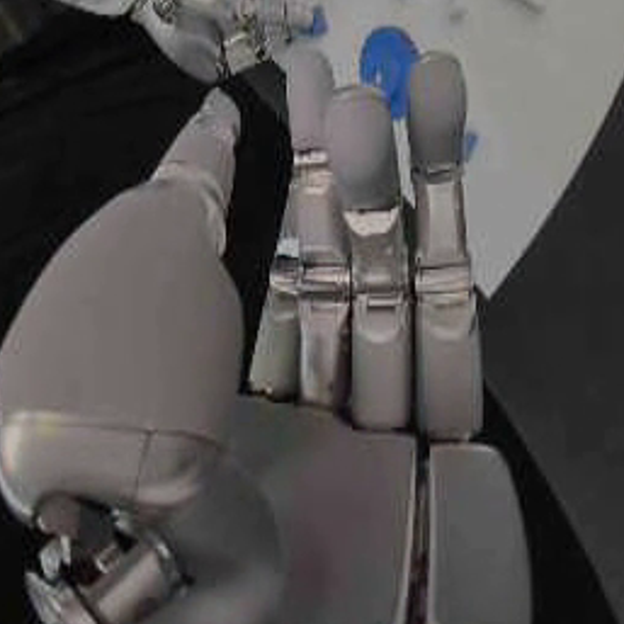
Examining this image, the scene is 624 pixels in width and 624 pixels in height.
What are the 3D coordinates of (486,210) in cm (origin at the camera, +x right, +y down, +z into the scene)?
(12.4, -5.0, 21.3)

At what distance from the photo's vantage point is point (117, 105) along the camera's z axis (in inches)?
37.21

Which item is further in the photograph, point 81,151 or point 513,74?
point 81,151

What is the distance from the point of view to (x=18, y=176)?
2.364ft

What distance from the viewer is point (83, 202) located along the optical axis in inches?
28.60

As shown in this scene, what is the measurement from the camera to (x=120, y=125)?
2.944ft

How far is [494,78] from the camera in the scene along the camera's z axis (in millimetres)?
165

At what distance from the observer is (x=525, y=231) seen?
195mm

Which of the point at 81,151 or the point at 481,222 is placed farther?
the point at 81,151

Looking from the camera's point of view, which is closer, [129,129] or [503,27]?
[503,27]

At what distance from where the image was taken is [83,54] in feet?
3.234

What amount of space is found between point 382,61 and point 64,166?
1006mm

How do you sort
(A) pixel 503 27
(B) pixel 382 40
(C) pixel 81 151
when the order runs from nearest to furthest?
(A) pixel 503 27 → (B) pixel 382 40 → (C) pixel 81 151

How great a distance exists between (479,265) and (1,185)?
3.952 feet

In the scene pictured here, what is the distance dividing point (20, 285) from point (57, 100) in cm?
76.6

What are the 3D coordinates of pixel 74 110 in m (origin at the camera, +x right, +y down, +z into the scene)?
(-0.872, -0.566, 0.898)

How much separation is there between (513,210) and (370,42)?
140 mm

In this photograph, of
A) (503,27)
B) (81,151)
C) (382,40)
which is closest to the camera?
(503,27)

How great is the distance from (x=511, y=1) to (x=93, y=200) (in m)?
0.933

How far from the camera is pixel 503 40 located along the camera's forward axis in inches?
5.82

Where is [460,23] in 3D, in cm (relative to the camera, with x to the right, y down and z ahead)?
(10.0, -13.3, 16.2)

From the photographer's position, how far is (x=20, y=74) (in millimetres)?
830

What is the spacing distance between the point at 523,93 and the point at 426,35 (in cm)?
7.4
